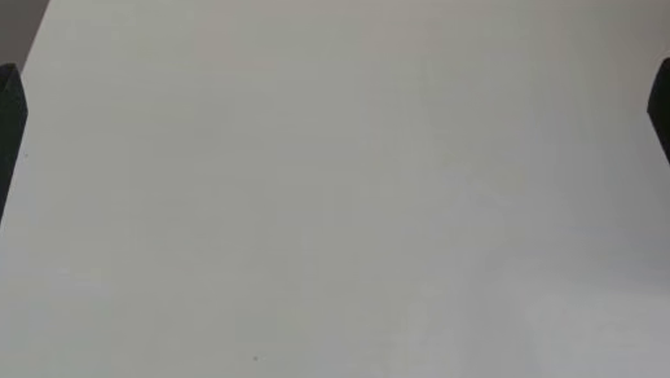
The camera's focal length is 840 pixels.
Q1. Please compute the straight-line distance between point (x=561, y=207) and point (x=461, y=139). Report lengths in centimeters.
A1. About 5.5 cm apart.

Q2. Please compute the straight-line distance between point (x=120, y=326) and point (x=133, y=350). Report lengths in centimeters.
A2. About 1.1 cm apart.

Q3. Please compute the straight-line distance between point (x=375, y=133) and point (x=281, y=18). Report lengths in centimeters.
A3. About 9.2 cm apart.

